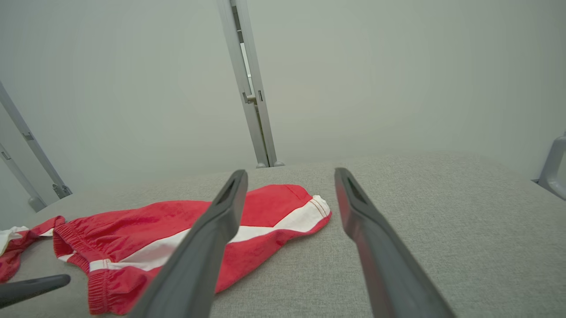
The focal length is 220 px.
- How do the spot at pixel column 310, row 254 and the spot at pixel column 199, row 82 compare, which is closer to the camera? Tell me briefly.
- Should be the spot at pixel column 310, row 254.
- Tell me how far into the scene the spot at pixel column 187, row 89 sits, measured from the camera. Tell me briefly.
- I'd say 74.4 centimetres.
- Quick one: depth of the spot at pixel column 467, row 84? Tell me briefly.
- Close to 63.6 centimetres.
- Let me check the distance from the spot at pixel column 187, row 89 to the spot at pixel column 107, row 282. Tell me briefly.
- 64.7 centimetres or so.
